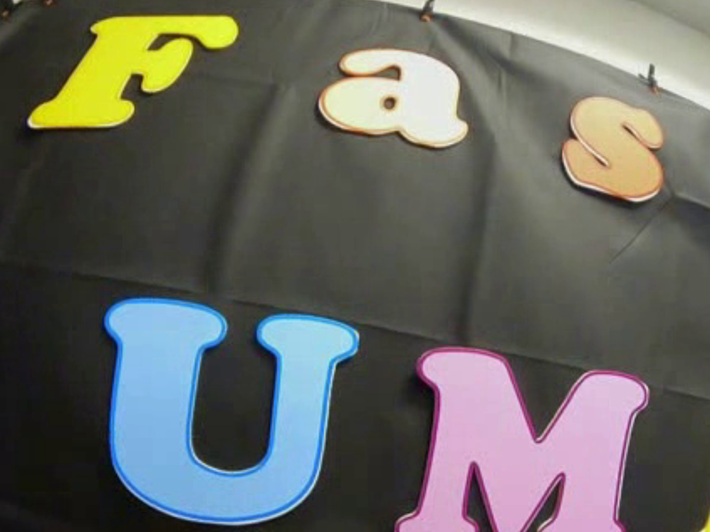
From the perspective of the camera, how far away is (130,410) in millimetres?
584

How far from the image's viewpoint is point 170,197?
0.70 meters

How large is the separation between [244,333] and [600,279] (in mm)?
479

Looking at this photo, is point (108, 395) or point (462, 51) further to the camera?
point (462, 51)

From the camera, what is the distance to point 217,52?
812 mm

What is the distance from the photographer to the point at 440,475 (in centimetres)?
57.4

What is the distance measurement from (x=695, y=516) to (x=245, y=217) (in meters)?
0.78

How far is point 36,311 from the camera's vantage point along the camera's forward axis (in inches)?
24.64

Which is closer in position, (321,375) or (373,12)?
(321,375)

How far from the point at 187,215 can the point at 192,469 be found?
1.191 ft

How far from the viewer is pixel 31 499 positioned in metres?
0.55

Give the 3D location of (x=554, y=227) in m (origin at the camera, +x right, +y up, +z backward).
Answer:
(0.274, 0.072, -0.721)

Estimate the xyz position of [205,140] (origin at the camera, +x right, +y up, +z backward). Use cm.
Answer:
(-21.2, 21.3, -73.7)

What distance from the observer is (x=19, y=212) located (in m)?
0.67

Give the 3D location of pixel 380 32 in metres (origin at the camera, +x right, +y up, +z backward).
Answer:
(0.029, 0.476, -0.873)

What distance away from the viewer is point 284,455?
58.1cm

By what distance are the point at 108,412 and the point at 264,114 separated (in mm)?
501

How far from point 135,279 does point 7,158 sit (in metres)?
0.35

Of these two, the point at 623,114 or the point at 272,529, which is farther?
the point at 623,114

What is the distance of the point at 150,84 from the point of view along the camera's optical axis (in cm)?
77.2

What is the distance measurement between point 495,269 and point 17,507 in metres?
0.73
